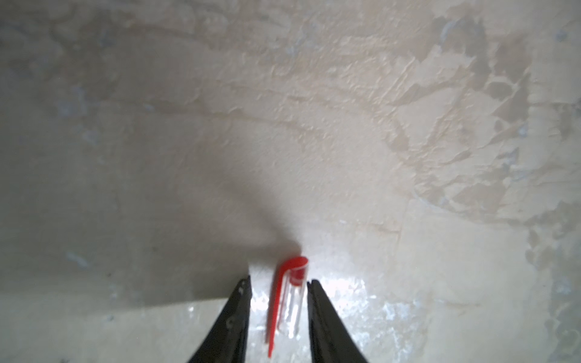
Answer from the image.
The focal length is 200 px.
Please tell me the depth of pixel (368,295) as seen from the camera. (in millimetres) -> approx. 118 mm
I want to know how far pixel (195,244) is from pixel (368,295). (in millimetres) -> approx. 100 mm
From the camera, how far is pixel (195,244)? (in millimetres) -> approx. 89 mm
distance camera pixel (296,185)
(in millimetres) -> approx. 96 mm
From the viewpoint of this shot, is pixel (337,241) under 45 mm away? Return a boolean. -> false
